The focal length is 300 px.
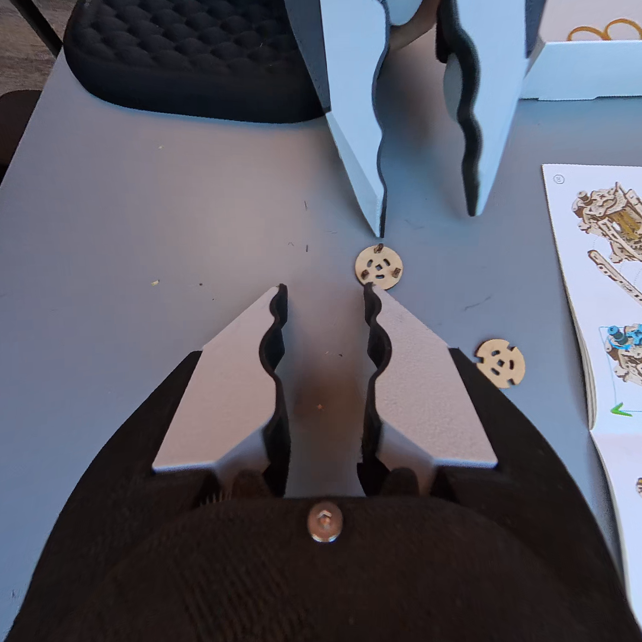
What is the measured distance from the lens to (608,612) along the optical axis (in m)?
0.044

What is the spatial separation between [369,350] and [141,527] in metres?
0.079

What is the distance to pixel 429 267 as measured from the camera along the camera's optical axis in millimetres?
164

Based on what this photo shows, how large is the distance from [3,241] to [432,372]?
232 millimetres

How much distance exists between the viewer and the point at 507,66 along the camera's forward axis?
0.118 m

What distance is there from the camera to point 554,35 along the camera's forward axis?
7.86 inches

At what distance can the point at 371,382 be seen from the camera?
8.2cm

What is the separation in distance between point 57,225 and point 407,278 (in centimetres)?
19.9

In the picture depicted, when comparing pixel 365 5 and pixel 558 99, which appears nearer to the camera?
pixel 365 5

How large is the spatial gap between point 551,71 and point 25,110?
47.0 cm

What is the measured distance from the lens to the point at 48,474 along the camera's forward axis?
14.3cm

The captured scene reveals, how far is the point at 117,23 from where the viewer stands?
0.601 feet

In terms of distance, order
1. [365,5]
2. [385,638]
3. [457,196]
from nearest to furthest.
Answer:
[385,638] < [365,5] < [457,196]

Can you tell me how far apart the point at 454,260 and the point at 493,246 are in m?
0.024

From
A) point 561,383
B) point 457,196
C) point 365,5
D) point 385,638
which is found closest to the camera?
point 385,638

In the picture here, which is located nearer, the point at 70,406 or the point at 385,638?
the point at 385,638

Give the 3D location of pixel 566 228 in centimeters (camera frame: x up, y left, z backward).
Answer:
(5.4, -14.3, -16.7)

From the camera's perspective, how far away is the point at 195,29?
0.595 feet

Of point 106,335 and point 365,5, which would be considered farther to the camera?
point 106,335

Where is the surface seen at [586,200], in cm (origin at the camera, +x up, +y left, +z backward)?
(7.2, -15.9, -17.1)

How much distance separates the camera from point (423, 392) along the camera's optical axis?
0.078 metres

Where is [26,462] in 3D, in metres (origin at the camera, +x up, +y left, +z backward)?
(-0.065, 0.135, -0.145)

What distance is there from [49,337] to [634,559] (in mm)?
289
